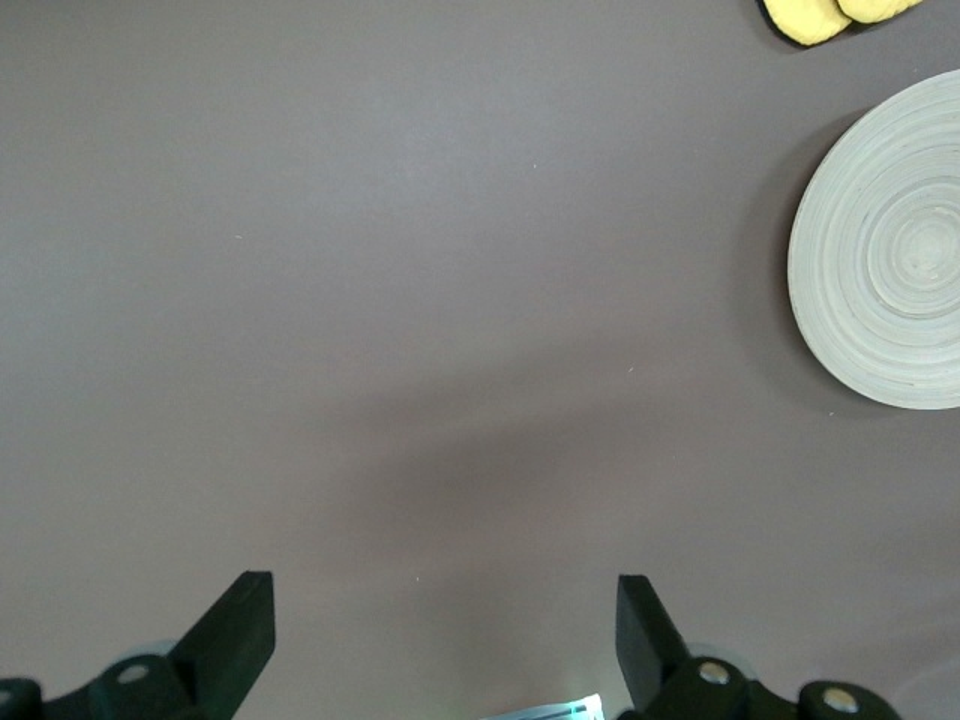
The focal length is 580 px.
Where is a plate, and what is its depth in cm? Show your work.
Location: (875, 240)
Opposite edges: (873, 110), (873, 398)
Size in pixels = 398 - 110 = 288 px
Real size ~ 26.5 cm
Distance from the camera = focal length * real size / size in pixels = 580 * 26.5 / 288 = 53.4 cm
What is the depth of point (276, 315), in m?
0.552
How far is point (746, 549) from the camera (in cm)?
61.3
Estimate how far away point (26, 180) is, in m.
0.524
